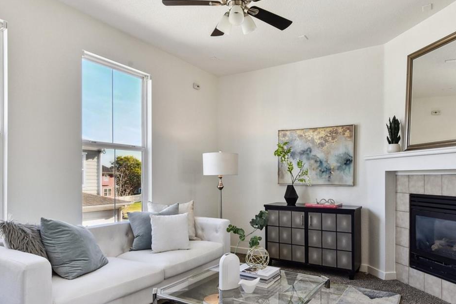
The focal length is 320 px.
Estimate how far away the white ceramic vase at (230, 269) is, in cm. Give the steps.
Edges: (229, 252), (229, 290)
True size ≈ 26.8 cm
Apparent size = 290 - 252 = 38 px
Depth = focal length × true size / apparent size = 320 × 26.8 / 38 = 225.7 cm
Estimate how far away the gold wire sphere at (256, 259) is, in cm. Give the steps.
Edges: (257, 245), (257, 270)
True size ≈ 20.7 cm
Apparent size = 270 - 245 = 25 px
Depth = focal length × true size / apparent size = 320 × 20.7 / 25 = 265.0 cm
